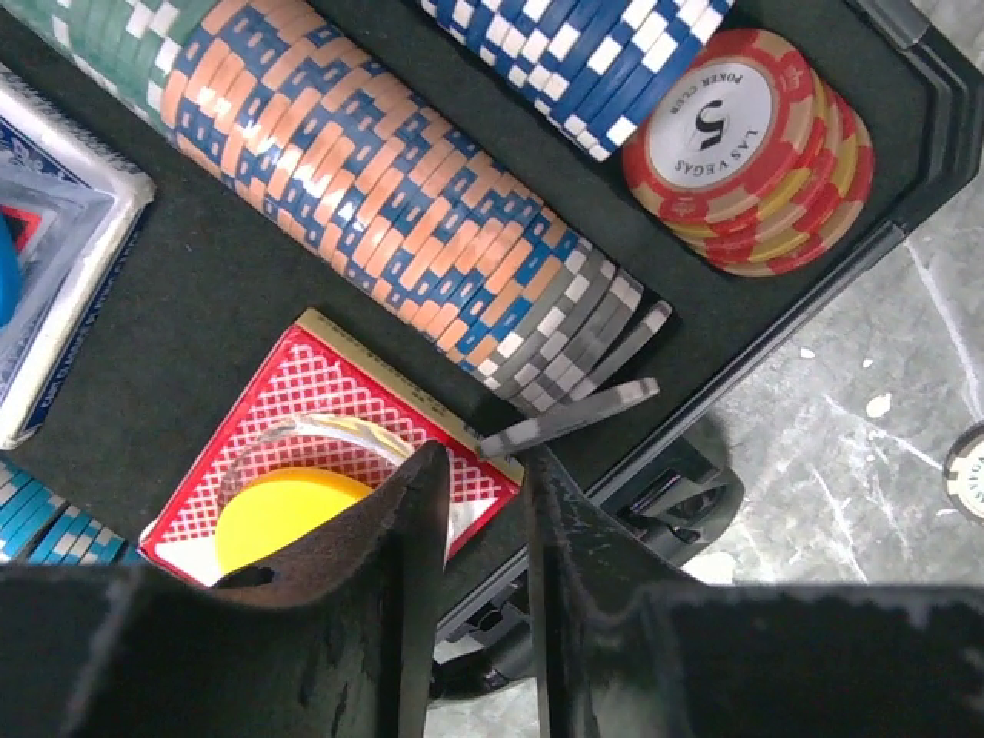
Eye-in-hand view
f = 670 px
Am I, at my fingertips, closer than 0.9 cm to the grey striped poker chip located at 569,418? no
